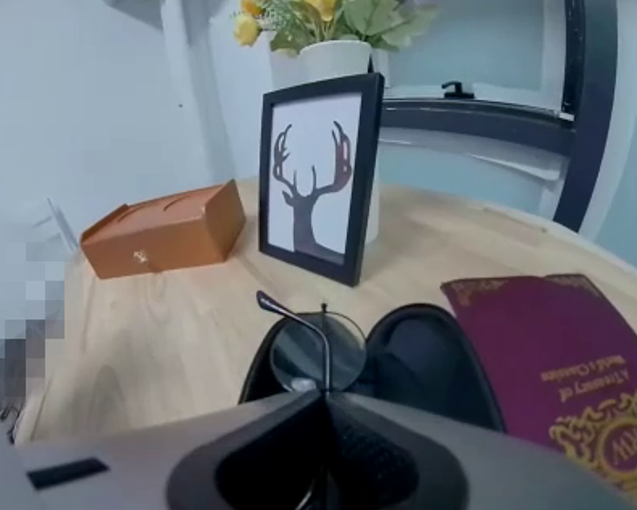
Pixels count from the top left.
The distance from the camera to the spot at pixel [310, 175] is 10.2 inches.
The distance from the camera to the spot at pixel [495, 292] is 6.0 inches.
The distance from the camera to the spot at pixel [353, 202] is 9.0 inches.
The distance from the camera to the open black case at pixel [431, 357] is 5.5 inches.
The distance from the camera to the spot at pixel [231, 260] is 13.0 inches.
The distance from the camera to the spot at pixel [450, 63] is 27.7 inches.
